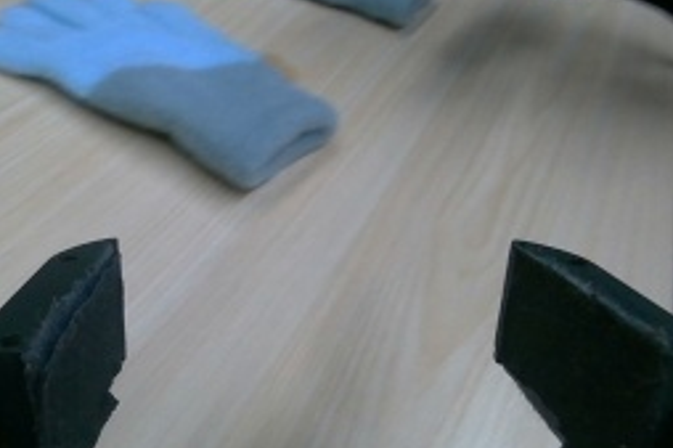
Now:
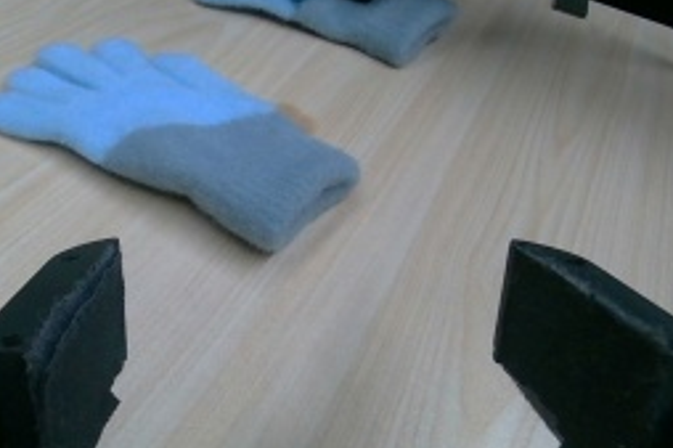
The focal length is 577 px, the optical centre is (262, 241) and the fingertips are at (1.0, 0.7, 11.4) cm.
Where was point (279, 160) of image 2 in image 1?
[261, 104]
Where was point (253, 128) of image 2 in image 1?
[237, 74]
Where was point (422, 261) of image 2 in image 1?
[393, 208]
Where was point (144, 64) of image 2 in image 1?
[133, 9]
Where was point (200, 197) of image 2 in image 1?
[179, 134]
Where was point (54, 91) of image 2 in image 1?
[42, 29]
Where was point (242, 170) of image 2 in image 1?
[223, 111]
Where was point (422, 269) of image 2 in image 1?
[392, 215]
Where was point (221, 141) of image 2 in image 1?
[204, 83]
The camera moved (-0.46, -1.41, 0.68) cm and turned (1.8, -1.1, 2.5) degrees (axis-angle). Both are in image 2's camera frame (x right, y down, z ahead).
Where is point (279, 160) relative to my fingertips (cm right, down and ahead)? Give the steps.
Match in image 1: (261, 104)
Lens distortion: small
With the camera's turn undone = (261, 104) rotated by (-1.8, 1.1, -2.5) degrees = (267, 123)
Parallax in y = 123 - 160 = -37 px
Pixels from centre = 123 - 241 = -118 px
Depth = (focal length × move down - pixels from centre × move ahead) / parallax = (577 × (-1.41) - (-118) × 0.68) / (-37) = (-813.57 - (-80.24)) / (-37) = -733.33 / (-37) = 19.8 cm
Right of the camera = (x - centre x) × depth / focal length = (279 - 262) × 19.8 / 577 = 0.6 cm
Down from the camera = (y - centre y) × depth / focal length = (160 - 241) × 19.8 / 577 = -2.8 cm
From the fingertips = (right, down, depth) - fingertips = (0.6, -2.8, 19.8) - (1.0, 0.7, 11.4) = (-0.4, -3.5, 8.4) cm
Between the fingers? no
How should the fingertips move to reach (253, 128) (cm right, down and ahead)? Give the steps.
Match in image 1: (237, 74)
Lens distortion: small
With the camera's turn undone = (237, 74) rotated by (-1.8, 1.1, -2.5) degrees = (241, 95)
Parallax in y = 95 - 128 = -33 px
Pixels from centre = 95 - 241 = -146 px
Depth = (focal length × move down - pixels from centre × move ahead) / parallax = (577 × (-1.41) - (-146) × 0.68) / (-33) = (-813.57 - (-99.28)) / (-33) = -714.29 / (-33) = 21.6 cm
Right of the camera = (x - centre x) × depth / focal length = (253 - 262) × 21.6 / 577 = -0.3 cm
Down from the camera = (y - centre y) × depth / focal length = (128 - 241) × 21.6 / 577 = -4.2 cm
From the fingertips = (right, down, depth) - fingertips = (-0.3, -4.2, 21.6) - (1.0, 0.7, 11.4) = (-1.3, -4.9, 10.2) cm
Between the fingers? no
